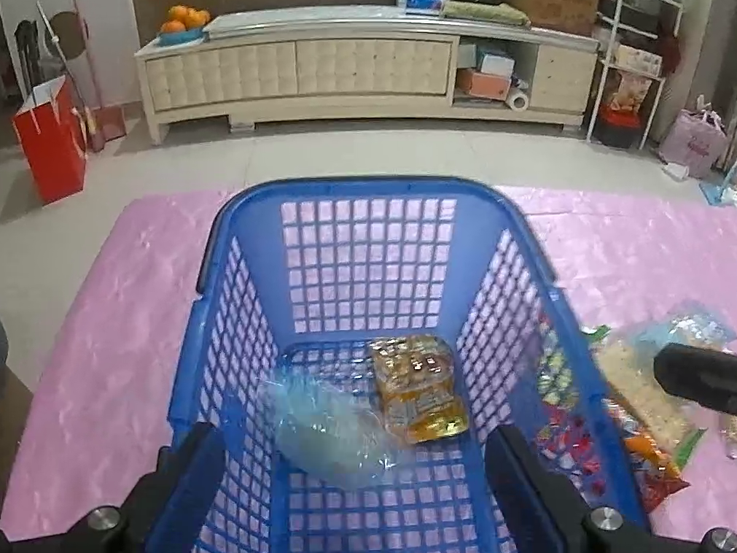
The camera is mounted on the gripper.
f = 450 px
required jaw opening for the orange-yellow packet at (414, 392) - 5.8 centimetres
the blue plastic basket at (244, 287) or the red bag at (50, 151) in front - the blue plastic basket
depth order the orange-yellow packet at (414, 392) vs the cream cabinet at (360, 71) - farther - the cream cabinet
